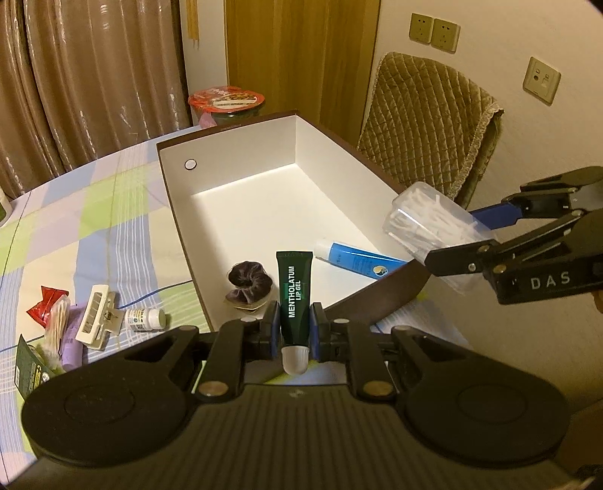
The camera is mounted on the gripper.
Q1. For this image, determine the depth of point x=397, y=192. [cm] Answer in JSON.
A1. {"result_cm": 31.1}

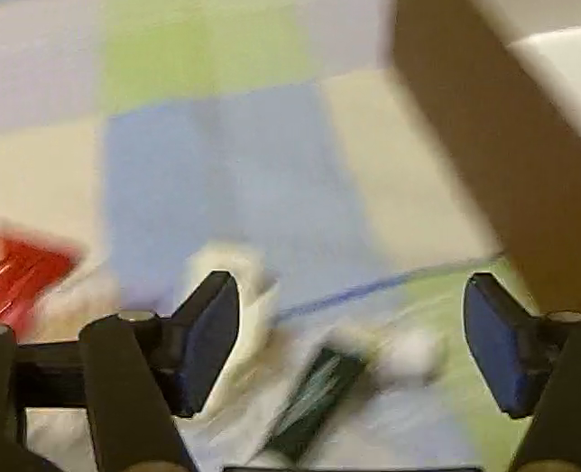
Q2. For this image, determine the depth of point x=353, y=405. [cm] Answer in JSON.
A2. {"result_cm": 29.9}

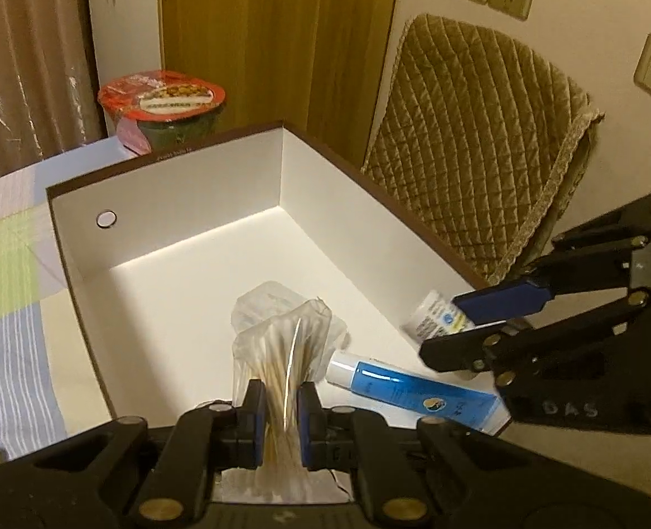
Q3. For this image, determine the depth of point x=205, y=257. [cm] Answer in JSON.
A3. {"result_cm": 41.0}

